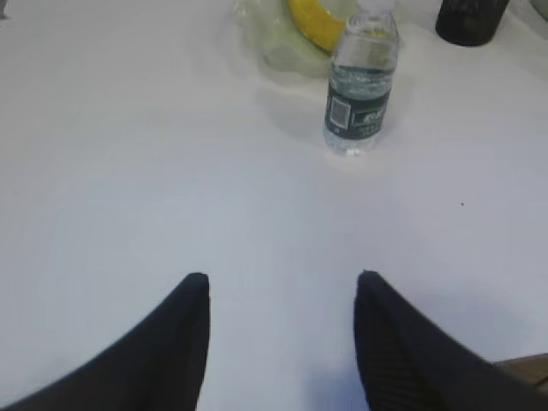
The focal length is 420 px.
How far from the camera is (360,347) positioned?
0.372 ft

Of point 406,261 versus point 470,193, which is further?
point 470,193

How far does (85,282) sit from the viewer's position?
1.198 ft

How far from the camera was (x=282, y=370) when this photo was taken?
321mm

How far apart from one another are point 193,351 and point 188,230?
30.1 centimetres

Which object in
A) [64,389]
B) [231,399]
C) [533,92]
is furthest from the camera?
[533,92]

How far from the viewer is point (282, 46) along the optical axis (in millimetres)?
570

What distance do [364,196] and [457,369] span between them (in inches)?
13.87

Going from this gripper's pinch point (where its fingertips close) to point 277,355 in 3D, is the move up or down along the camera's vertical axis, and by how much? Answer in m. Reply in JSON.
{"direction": "down", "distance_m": 0.095}

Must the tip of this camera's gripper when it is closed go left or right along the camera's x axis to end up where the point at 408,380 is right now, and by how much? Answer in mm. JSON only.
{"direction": "right", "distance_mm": 23}

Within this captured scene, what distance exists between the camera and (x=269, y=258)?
37.8 cm

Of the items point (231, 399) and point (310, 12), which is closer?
point (231, 399)

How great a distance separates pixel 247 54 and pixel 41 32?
29.5 cm

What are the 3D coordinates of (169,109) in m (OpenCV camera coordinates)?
(-0.122, -0.098, 0.499)

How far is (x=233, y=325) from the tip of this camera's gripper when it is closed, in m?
0.24

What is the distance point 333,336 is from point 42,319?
0.24 m

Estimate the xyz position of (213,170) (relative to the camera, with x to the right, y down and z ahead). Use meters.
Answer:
(-0.063, -0.022, 0.441)

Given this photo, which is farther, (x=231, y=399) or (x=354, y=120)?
(x=354, y=120)

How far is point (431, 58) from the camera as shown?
0.56 metres

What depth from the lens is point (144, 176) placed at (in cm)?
43.6

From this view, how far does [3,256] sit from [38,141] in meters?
0.14

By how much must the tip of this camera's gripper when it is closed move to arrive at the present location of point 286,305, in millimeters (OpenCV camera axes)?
(8, 62, 231)

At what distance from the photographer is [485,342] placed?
0.33 metres

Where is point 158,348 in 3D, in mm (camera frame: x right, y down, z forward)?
(-22, 30, 80)

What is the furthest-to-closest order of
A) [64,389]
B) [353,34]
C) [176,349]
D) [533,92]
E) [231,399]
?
[533,92] → [353,34] → [231,399] → [176,349] → [64,389]

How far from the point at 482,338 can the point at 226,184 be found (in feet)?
0.86

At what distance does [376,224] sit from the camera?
0.40 metres
